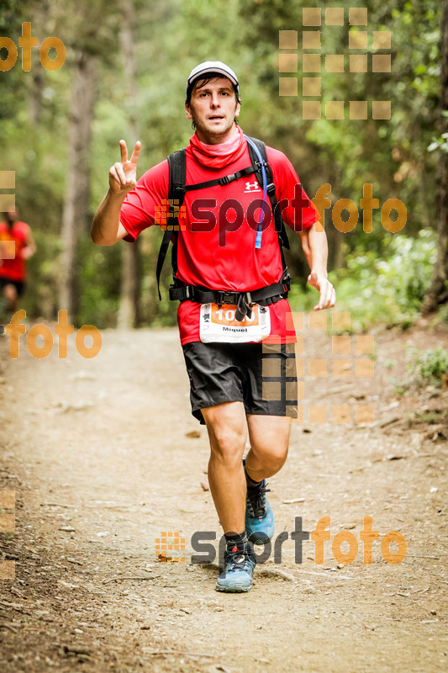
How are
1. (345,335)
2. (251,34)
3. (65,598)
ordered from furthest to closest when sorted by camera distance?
(251,34) > (345,335) > (65,598)

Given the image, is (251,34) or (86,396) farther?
(251,34)

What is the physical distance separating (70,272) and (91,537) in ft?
57.9

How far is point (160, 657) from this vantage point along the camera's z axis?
2.77 meters

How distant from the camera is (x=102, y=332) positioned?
15.5 meters

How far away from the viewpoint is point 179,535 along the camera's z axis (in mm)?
4543

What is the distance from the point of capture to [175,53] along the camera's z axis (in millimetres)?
25922

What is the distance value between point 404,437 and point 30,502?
3.26 meters

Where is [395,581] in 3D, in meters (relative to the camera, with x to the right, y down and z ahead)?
(0.89, 1.27, 3.75)

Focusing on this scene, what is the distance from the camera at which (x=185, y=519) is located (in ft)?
16.0

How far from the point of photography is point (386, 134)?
13453 millimetres

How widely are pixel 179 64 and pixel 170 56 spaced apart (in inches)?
89.2

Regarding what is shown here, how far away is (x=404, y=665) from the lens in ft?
9.09

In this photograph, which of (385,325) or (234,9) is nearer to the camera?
(385,325)

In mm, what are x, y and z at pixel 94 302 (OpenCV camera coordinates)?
(-4568, -1201, 25547)

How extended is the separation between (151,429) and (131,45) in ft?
69.7

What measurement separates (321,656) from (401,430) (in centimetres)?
388

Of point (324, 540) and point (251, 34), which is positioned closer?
point (324, 540)

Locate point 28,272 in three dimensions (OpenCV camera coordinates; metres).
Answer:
(-6.10, -2.01, 22.64)

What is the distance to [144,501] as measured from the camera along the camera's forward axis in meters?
5.23

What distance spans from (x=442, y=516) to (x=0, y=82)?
12.0 metres

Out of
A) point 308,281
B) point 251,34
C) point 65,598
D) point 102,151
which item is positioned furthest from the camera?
point 102,151

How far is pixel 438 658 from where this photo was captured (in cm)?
284
